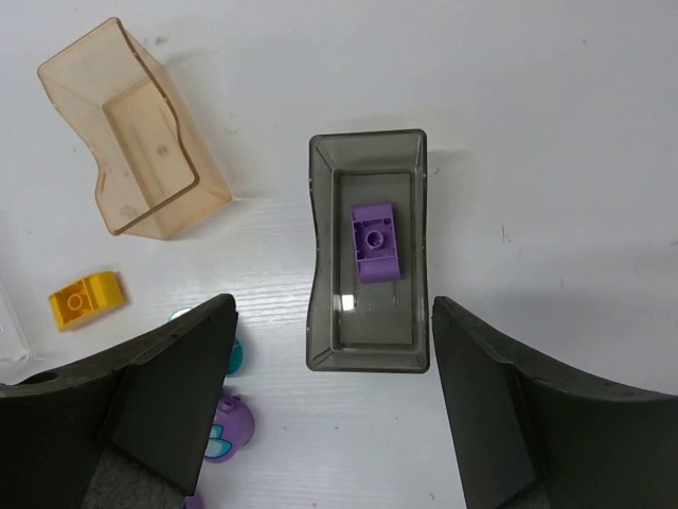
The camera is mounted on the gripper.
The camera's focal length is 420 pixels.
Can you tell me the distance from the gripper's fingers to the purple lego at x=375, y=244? About 17.6 cm
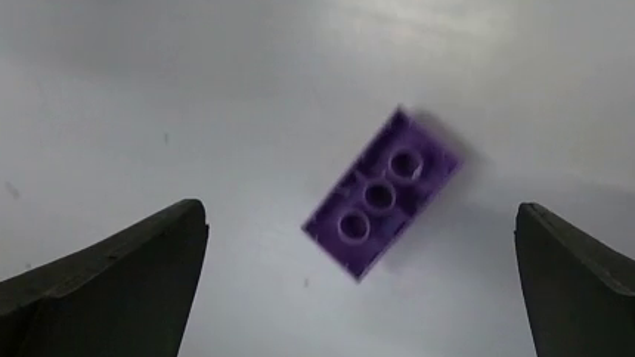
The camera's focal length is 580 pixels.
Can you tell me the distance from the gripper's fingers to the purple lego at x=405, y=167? About 7.1 cm
